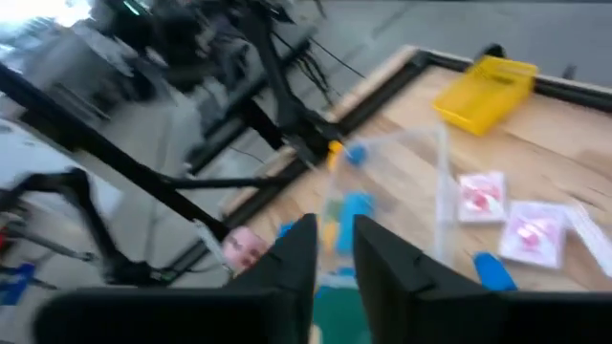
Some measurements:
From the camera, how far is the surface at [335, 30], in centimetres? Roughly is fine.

That's 382 centimetres.

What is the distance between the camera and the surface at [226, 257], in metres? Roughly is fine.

It's roughly 0.69 metres from the lens.

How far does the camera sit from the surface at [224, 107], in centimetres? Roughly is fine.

123 centimetres, roughly.

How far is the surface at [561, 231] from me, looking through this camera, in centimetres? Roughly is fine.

Roughly 41 centimetres.

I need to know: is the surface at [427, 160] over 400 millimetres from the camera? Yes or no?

Yes

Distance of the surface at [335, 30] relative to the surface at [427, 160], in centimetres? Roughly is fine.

They're about 363 centimetres apart.

